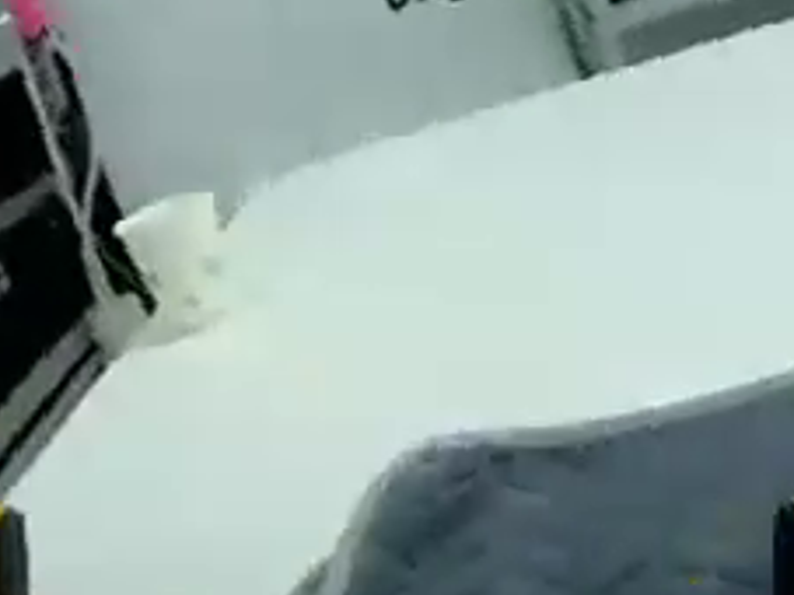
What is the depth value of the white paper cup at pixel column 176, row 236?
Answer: 47.0 centimeters or so.
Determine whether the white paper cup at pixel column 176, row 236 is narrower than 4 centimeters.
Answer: No
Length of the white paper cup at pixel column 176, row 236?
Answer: Estimated 8.7 centimeters.
